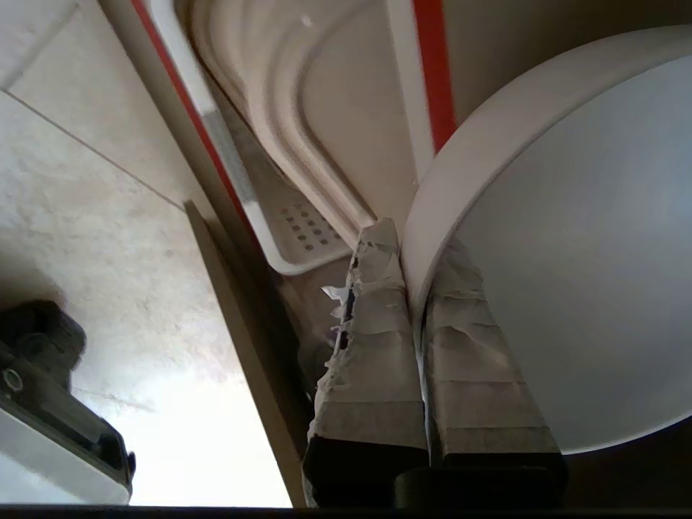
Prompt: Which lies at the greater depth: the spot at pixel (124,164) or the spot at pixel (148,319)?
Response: The spot at pixel (148,319).

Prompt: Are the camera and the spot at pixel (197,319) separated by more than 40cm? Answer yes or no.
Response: Yes.

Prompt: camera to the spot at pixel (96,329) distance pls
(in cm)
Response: About 70.5cm.

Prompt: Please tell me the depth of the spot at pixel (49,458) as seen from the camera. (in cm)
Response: About 47.4cm.

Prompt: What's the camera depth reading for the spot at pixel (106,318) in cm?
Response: About 70.3cm.

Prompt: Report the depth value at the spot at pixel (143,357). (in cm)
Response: About 76.7cm.

